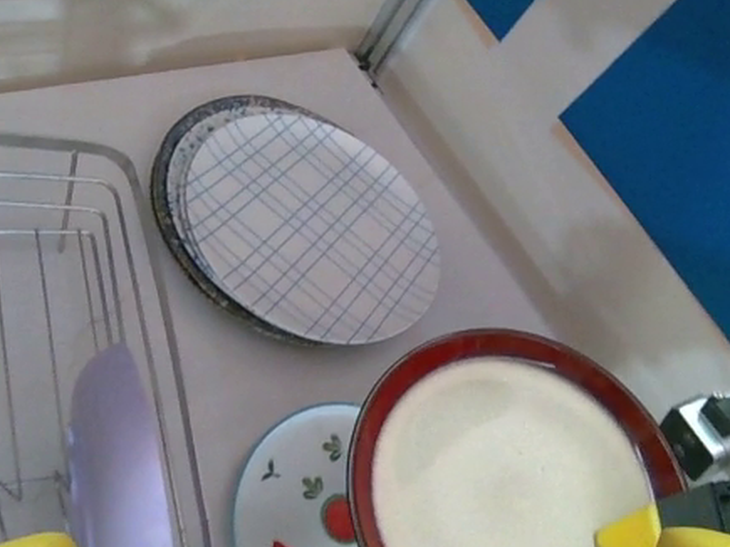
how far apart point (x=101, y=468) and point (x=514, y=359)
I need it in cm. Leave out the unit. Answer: 24.6
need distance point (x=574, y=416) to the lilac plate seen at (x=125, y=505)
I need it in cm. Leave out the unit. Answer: 26.7
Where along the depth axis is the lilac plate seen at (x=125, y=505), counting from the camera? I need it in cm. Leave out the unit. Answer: 26.8
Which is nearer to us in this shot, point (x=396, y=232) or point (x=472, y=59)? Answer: point (x=396, y=232)
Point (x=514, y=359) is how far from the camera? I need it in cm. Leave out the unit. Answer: 40.8
